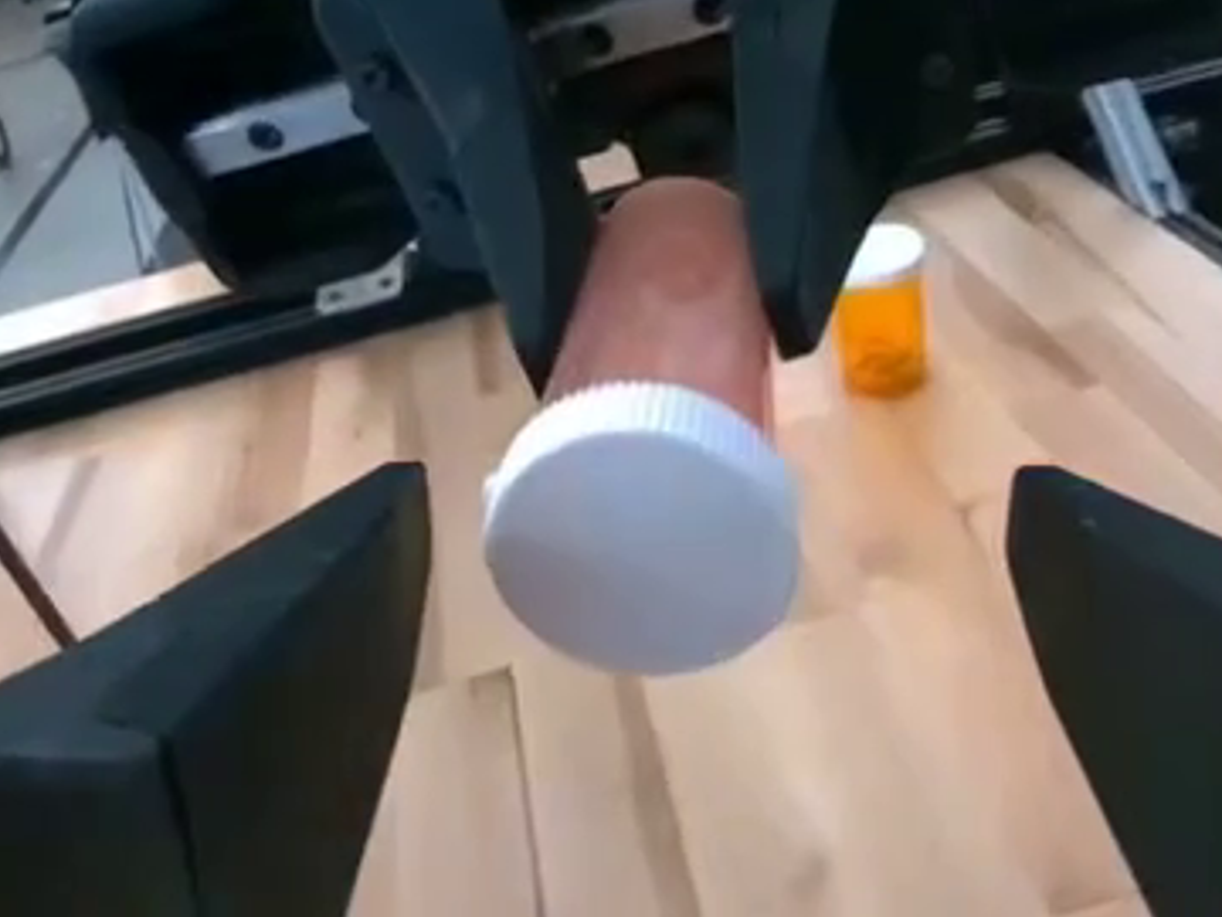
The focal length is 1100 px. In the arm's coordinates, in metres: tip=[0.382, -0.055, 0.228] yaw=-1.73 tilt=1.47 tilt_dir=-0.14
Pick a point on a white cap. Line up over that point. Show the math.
White cap: at (643, 524)
Going straight down, the gripper lands at: (725, 508)
Gap right in the picture ≈ -0.005 m
Gap up in the picture ≈ -0.017 m
Picture right, in the arm's axes = (cos(yaw), sin(yaw)) = (cos(-1.73), sin(-1.73)) = (-0.159, -0.987)
Picture up, in the arm's axes = (-sin(yaw), cos(yaw)) = (0.987, -0.159)
Move = gap right · picture right + gap up · picture up = -0.005 · (-0.159, -0.987) + (-0.017) · (0.987, -0.159) = (-0.016, 0.008) m
Target = tip + move = (0.382, -0.055) + (-0.016, 0.008) = (0.366, -0.047) m
Distance to move = √((-0.016)² + 0.008²) = 0.018 m
Already lined up (within 0.02 m)? 0.018 < 0.02, so yes
